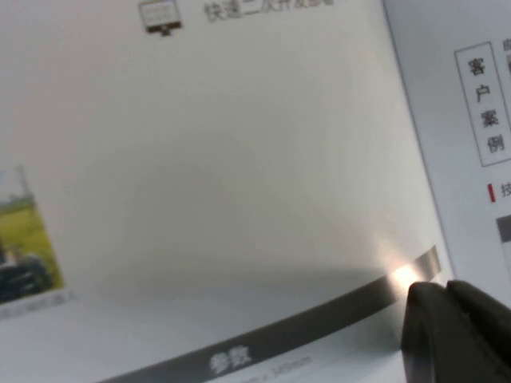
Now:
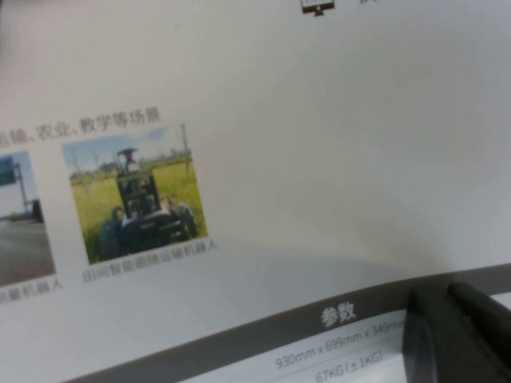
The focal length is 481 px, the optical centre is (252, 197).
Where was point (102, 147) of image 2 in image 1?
out of view
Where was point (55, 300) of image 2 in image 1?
out of view
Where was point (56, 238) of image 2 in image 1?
out of view
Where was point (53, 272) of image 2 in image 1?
out of view
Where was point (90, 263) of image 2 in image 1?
out of view
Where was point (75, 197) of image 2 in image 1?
out of view
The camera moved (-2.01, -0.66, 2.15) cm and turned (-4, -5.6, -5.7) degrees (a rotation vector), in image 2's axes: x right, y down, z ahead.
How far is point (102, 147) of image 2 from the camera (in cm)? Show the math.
In image 1: out of view, so can't triangulate
Depth by eye ≈ 11.7 cm
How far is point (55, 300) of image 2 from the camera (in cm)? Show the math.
In image 1: out of view, so can't triangulate
Depth by eye ≈ 11.4 cm
